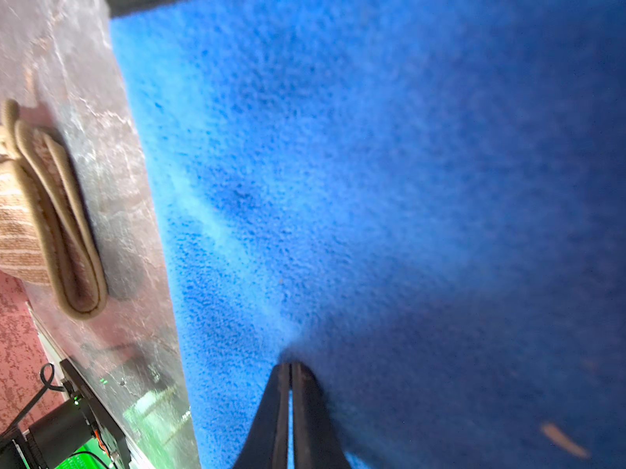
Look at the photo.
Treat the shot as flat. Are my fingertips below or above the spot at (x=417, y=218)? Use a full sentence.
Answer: In the shot, the fingertips are below the spot at (x=417, y=218).
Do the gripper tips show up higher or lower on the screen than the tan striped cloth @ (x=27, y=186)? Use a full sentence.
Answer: In the camera image, the gripper tips appear lower than the tan striped cloth @ (x=27, y=186).
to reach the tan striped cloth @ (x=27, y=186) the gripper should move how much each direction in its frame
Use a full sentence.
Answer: Expressed in the hand's own frame, the displacement to the tan striped cloth @ (x=27, y=186) is 172 mm to the left, 35 mm up and 102 mm forward.
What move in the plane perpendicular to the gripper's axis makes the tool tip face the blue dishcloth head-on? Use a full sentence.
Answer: In the wrist camera view, aligning the jaws with the blue dishcloth takes a move of 25 mm to the right and 75 mm up.
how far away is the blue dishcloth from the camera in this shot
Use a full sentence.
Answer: The distance from the camera to the blue dishcloth is 57 mm.
